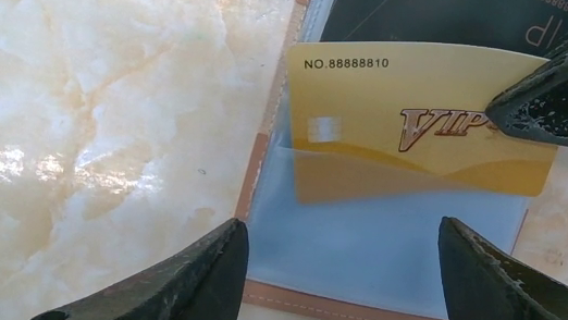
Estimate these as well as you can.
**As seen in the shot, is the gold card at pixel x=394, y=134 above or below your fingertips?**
Above

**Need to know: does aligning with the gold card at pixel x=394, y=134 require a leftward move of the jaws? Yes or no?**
No

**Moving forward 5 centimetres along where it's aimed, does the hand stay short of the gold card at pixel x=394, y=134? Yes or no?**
No

